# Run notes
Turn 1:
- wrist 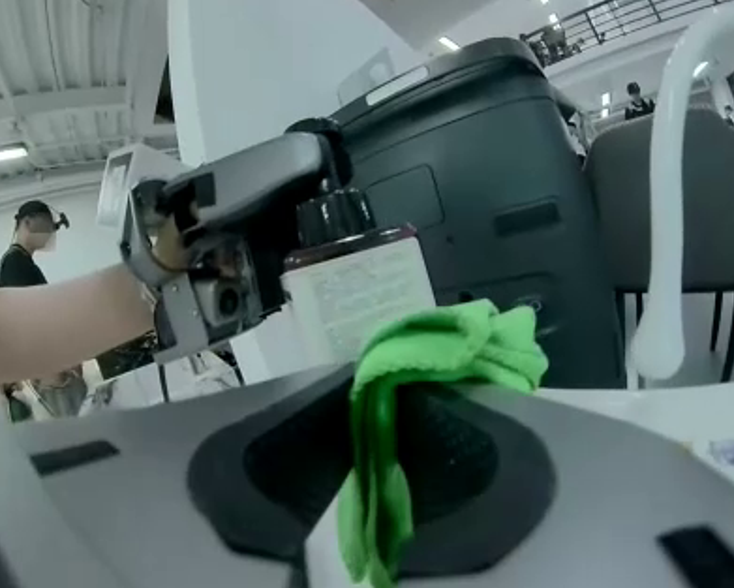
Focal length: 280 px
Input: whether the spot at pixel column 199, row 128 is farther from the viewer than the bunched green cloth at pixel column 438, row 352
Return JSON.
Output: {"answer": true}
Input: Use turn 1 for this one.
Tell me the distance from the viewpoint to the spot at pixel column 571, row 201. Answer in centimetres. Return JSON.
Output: {"answer_cm": 40.9}
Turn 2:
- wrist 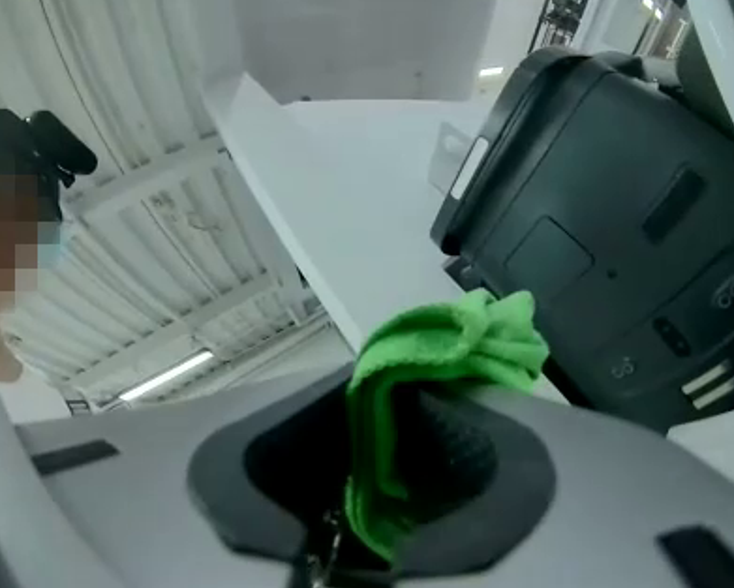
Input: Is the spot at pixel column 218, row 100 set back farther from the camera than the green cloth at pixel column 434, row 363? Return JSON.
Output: {"answer": true}
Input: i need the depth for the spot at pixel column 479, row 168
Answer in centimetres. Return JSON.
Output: {"answer_cm": 43.2}
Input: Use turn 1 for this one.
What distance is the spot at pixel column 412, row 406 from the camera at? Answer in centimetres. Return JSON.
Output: {"answer_cm": 9.9}
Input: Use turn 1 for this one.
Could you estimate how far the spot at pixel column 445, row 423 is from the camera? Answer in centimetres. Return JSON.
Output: {"answer_cm": 8.0}
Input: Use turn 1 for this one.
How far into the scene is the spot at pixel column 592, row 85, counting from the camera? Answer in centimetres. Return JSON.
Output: {"answer_cm": 292.1}
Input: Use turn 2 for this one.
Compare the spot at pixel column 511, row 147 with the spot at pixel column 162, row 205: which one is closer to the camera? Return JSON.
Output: {"answer": "spot at pixel column 511, row 147"}
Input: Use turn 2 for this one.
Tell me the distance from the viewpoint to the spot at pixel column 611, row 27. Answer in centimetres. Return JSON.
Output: {"answer_cm": 209.7}
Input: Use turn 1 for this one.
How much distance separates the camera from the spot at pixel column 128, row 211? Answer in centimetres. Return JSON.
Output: {"answer_cm": 14.2}
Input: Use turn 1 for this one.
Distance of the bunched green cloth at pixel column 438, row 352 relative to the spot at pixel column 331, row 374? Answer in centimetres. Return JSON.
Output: {"answer_cm": 3.8}
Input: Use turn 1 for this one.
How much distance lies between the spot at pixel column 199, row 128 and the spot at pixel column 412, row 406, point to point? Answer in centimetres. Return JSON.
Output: {"answer_cm": 55.2}
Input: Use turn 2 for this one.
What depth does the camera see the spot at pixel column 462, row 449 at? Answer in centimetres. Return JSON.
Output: {"answer_cm": 7.4}
